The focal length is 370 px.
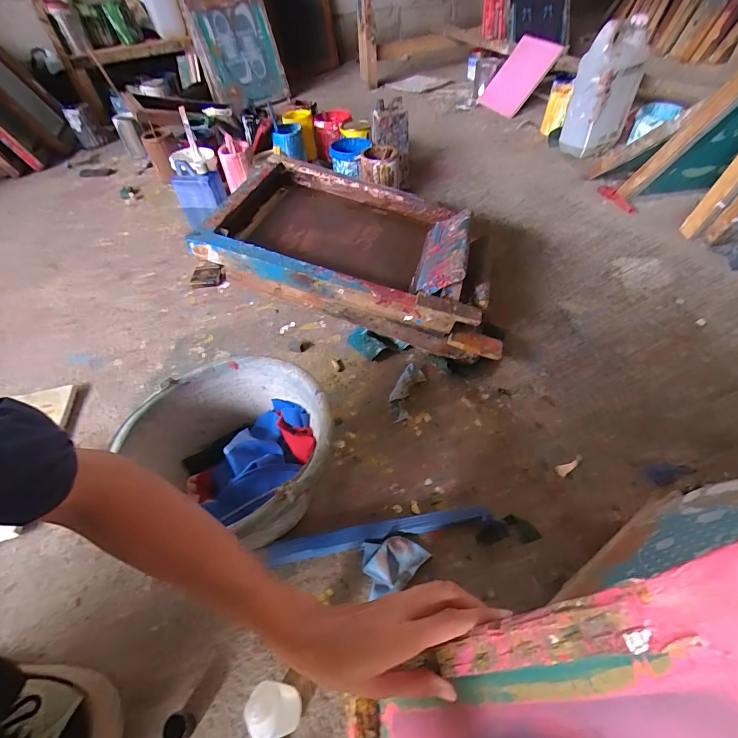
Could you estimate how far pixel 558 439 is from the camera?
22.65 inches

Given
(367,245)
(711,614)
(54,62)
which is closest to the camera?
(711,614)

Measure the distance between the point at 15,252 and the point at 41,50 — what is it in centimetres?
139.4

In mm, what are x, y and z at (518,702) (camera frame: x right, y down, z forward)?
(98, 219, 246)

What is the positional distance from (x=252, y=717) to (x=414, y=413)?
413 mm

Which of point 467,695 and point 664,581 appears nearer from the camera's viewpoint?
point 664,581

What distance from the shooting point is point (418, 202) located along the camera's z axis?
80.6cm

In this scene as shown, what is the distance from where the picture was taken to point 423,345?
661mm

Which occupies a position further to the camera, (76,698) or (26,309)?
(26,309)

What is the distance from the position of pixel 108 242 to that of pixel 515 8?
2179 millimetres

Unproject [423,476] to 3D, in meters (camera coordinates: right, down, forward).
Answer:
(0.079, 0.158, 0.550)

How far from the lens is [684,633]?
154 millimetres

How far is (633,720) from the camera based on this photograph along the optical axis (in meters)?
0.189

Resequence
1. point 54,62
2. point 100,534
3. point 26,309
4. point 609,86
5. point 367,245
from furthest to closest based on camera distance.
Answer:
point 54,62, point 609,86, point 26,309, point 367,245, point 100,534

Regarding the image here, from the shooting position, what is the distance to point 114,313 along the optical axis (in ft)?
2.756

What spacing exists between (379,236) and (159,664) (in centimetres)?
75.5

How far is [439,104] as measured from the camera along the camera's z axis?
2008mm

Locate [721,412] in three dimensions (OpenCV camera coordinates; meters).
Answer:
(0.565, 0.069, 0.600)

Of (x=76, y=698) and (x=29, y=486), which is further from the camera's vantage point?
(x=76, y=698)

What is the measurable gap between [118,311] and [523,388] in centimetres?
87.1

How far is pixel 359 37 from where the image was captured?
2224 mm

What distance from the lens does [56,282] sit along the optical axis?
0.951 m

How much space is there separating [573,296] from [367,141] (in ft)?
2.628
